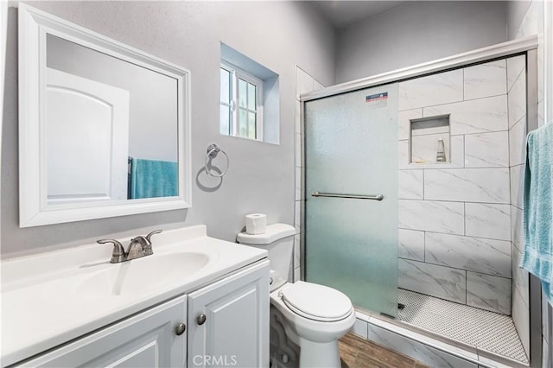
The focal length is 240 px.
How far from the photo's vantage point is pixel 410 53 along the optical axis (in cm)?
235

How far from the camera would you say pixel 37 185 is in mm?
821

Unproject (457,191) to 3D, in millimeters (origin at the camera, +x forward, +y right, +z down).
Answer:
(2094, 1553, 63)

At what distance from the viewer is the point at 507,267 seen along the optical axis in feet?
6.28

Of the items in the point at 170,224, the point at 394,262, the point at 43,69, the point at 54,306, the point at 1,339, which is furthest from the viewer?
the point at 394,262

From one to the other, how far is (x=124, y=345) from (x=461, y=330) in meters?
2.04

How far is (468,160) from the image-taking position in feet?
6.72

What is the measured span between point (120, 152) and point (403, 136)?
2.31 meters

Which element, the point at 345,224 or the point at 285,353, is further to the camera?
the point at 345,224

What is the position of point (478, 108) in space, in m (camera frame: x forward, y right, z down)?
(2.01, 1.66, -0.62)

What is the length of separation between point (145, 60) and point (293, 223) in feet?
4.92

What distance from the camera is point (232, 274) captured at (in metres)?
0.92

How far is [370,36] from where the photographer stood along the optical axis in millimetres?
2543

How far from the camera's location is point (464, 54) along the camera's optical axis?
1.48 meters

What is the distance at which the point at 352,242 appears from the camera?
1884 mm

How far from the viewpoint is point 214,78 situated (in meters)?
1.41

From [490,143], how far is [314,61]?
1.64m

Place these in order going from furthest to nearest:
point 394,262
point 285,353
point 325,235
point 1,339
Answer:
point 325,235, point 394,262, point 285,353, point 1,339

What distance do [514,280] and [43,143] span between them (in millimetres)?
2861

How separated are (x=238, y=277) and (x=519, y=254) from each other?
6.02 ft

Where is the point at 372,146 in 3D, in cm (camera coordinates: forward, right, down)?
(175, 69, -27)

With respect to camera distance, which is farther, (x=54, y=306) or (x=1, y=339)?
(x=54, y=306)

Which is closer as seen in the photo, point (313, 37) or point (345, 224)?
point (345, 224)
